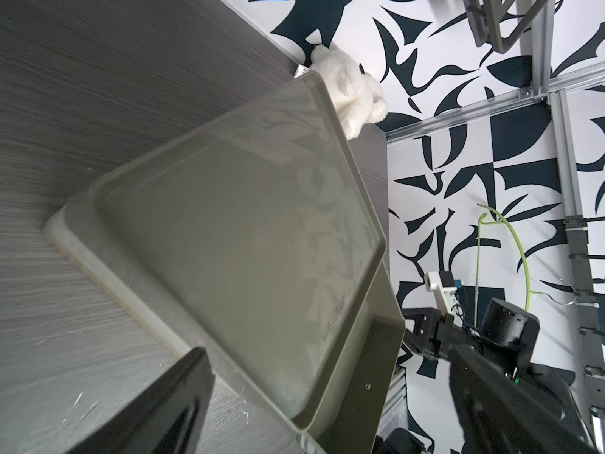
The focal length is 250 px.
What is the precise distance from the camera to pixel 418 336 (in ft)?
1.30

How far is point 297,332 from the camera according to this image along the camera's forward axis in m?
0.19

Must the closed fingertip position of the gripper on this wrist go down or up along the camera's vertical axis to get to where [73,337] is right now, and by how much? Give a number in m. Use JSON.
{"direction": "down", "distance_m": 0.052}

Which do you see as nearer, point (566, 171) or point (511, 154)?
point (566, 171)

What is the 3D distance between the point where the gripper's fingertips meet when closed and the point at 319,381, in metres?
0.13

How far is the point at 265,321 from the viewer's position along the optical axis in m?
0.17

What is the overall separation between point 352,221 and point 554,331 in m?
0.68

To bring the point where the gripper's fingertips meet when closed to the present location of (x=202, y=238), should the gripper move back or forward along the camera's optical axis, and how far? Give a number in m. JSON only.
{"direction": "forward", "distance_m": 0.047}

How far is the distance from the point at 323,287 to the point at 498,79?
0.73 m

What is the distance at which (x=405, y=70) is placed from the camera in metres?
0.59

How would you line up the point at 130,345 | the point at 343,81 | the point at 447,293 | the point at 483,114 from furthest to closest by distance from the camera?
the point at 483,114, the point at 343,81, the point at 447,293, the point at 130,345

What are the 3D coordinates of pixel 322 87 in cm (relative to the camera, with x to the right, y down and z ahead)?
(2.0, -12.1, 23.1)

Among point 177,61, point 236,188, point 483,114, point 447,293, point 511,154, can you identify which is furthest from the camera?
point 483,114

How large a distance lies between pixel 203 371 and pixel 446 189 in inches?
32.64

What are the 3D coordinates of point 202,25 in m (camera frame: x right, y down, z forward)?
(-0.147, -0.280, 0.383)

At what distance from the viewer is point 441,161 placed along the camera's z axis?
0.77 meters

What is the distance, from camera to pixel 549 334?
567 mm

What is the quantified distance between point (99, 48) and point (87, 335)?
11.19 inches

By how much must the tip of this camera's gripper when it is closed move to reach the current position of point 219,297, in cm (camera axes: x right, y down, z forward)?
(-5.5, -1.1, 5.2)

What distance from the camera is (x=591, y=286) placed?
0.51 metres

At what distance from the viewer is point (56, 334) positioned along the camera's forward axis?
26.1 cm

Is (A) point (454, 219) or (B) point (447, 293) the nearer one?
(B) point (447, 293)

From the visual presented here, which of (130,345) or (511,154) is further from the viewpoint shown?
(511,154)

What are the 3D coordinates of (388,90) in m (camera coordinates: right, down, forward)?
(0.237, -0.348, 0.663)

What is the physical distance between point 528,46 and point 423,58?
216mm

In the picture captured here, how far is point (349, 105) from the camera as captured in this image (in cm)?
49.5

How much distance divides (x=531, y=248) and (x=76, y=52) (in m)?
0.91
